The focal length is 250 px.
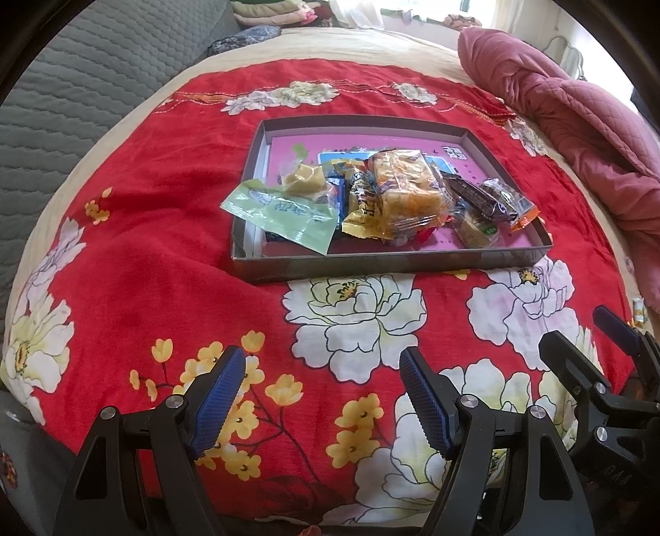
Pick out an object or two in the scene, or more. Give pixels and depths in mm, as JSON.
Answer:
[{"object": "orange cracker pack", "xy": [406, 188], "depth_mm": 164}, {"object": "shallow grey tray", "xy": [371, 268], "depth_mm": 183}, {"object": "dark chocolate bar", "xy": [478, 198], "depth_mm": 192}, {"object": "green packet", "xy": [285, 215], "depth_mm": 168}]

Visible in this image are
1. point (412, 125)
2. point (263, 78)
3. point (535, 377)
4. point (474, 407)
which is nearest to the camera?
point (474, 407)

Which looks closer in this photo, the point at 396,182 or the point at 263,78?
the point at 396,182

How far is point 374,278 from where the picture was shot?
0.600 ft

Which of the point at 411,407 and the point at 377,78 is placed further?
the point at 377,78

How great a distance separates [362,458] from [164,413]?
11.6 cm

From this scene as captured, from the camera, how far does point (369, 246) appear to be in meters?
0.195

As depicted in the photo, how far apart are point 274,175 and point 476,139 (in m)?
0.287

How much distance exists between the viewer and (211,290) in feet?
0.572

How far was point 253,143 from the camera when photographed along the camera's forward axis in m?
0.241

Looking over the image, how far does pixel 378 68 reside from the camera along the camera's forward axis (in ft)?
1.501

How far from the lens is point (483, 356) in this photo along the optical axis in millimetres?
163

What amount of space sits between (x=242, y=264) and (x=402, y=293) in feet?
0.385

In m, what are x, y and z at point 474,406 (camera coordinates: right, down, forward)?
(0.051, 0.042, 0.068)

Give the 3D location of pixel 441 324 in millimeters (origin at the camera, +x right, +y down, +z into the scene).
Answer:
(87, 31, 175)

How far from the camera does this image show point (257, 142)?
0.252m

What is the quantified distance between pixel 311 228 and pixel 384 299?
0.069m

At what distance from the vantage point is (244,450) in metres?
0.123
